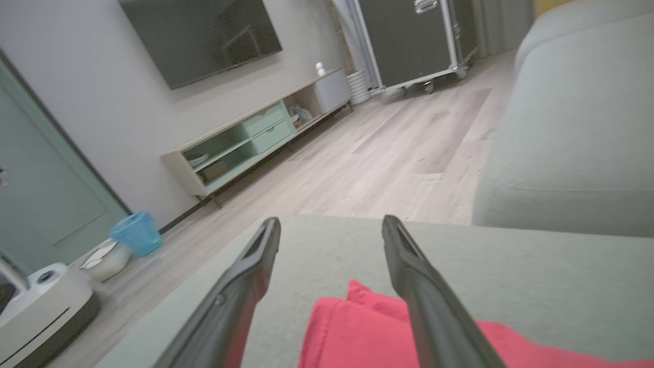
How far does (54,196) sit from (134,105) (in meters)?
0.808

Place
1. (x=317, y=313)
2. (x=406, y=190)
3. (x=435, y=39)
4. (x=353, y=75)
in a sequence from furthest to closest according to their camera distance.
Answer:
(x=353, y=75) > (x=435, y=39) > (x=406, y=190) > (x=317, y=313)

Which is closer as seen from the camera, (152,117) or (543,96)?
(543,96)

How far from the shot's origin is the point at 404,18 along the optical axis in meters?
2.031

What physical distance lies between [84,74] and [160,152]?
0.634 m

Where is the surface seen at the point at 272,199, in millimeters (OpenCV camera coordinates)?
(-365, -29, 1656)

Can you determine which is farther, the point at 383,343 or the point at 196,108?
the point at 196,108

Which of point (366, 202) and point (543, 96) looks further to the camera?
point (366, 202)

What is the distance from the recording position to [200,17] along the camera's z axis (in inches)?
75.71

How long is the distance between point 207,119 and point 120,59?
0.662 m

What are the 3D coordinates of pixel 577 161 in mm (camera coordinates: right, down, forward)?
(359, -61, 347)

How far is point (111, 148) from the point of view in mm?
1666

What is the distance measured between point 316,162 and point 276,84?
3.936 feet

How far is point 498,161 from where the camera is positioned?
0.446 m

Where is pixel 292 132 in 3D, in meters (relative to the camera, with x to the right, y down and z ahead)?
(-0.326, -0.658, 2.305)

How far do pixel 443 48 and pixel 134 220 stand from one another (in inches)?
105.10

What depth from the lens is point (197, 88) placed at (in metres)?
2.027

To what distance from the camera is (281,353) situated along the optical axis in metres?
0.242

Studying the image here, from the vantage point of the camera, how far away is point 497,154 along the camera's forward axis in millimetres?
468

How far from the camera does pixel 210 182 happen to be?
6.418ft

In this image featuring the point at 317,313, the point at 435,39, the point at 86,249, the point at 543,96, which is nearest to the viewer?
the point at 317,313

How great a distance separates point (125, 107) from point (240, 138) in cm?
79.9

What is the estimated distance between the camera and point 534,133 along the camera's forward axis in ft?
1.451
